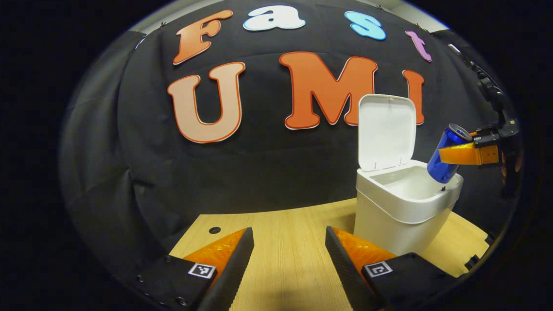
Prompt: In this image, which is closer: the spot at x=352, y=181 or the spot at x=157, y=160?
A: the spot at x=352, y=181
B: the spot at x=157, y=160
Response: B: the spot at x=157, y=160

Prompt: camera to the spot at x=290, y=191 distance pls
A: 11.2 in
B: 23.4 in
Response: B: 23.4 in

Prompt: Is the separation between the spot at x=166, y=101 and the camera under 9 in?
A: Yes
B: No
Response: B: No

Prompt: So how far away from us is the spot at x=202, y=106 in this picture?
A: 18.0 in
B: 4.3 in
C: 6.9 in
D: 11.1 in
Response: A: 18.0 in

Prompt: Find the depth of the spot at x=216, y=89.
A: 31.0 in
B: 17.4 in
C: 55.1 in
Response: B: 17.4 in

Prompt: The spot at x=284, y=159 is less than 33 in from camera, true?
A: Yes
B: No
Response: A: Yes

